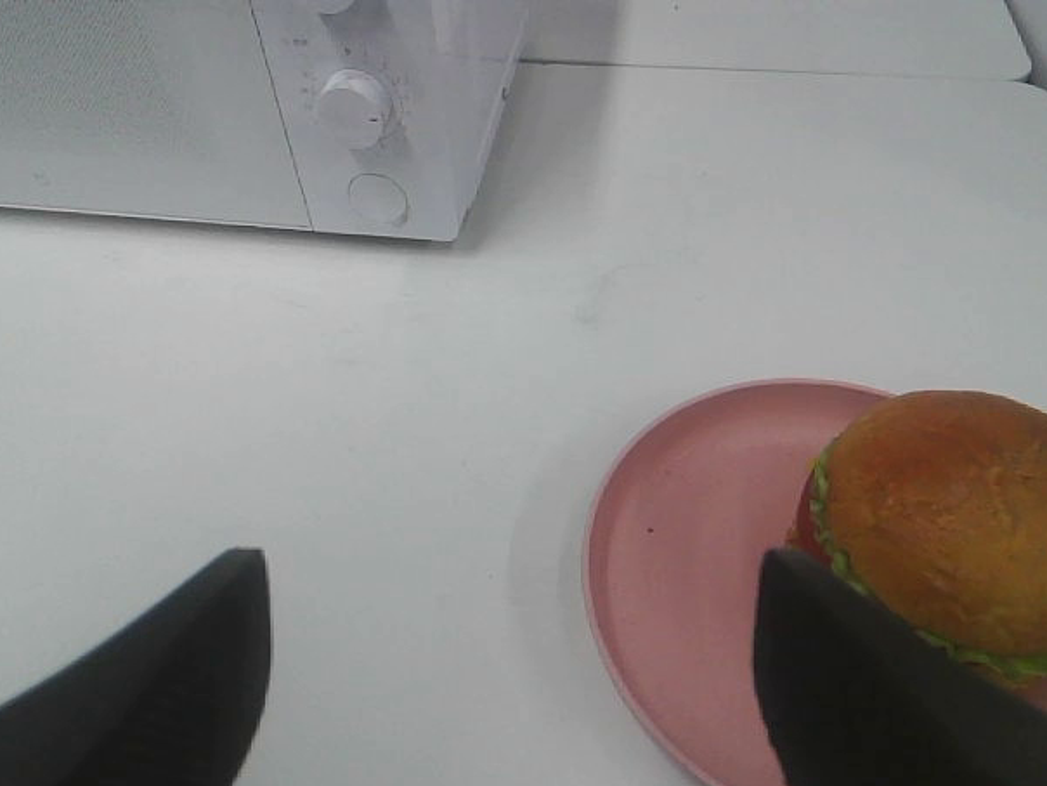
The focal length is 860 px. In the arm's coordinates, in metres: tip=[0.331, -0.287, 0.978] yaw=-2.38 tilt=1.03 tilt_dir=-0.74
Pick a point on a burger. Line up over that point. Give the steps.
Burger: pixel (952, 519)
Where the gripper would land: below the image
Error right in the image ~ 0.138 m
Error up in the image ~ 0.097 m
Image right, in the arm's axes = (cos(yaw), sin(yaw)) = (cos(-2.38), sin(-2.38)) = (-0.724, -0.690)
Image up, in the arm's axes = (-sin(yaw), cos(yaw)) = (0.690, -0.724)
Move = error right * image right + error up * image up = 0.138 * (-0.724, -0.690) + 0.097 * (0.690, -0.724) = (-0.033, -0.165) m
Target = tip + move = (0.331, -0.287) + (-0.033, -0.165) = (0.298, -0.452) m
Length of the move = sqrt((-0.033)**2 + (-0.165)**2) = 0.168 m
Already lined up (within 0.02 m)? 0.168 >= 0.02, so no
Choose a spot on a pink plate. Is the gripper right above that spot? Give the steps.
Pink plate: pixel (689, 540)
Where the gripper would land: below the image
Error right in the image ~ 0.060 m
Error up in the image ~ 0.139 m
Image right, in the arm's axes = (cos(yaw), sin(yaw)) = (cos(-2.38), sin(-2.38)) = (-0.724, -0.690)
Image up, in the arm's axes = (-sin(yaw), cos(yaw)) = (0.690, -0.724)
Move = error right * image right + error up * image up = 0.060 * (-0.724, -0.690) + 0.139 * (0.690, -0.724) = (0.052, -0.142) m
Target = tip + move = (0.331, -0.287) + (0.052, -0.142) = (0.383, -0.429) m
Length of the move = sqrt(0.052**2 + (-0.142)**2) = 0.151 m
Lined up (within 0.02 m)? 0.151 >= 0.02, so no
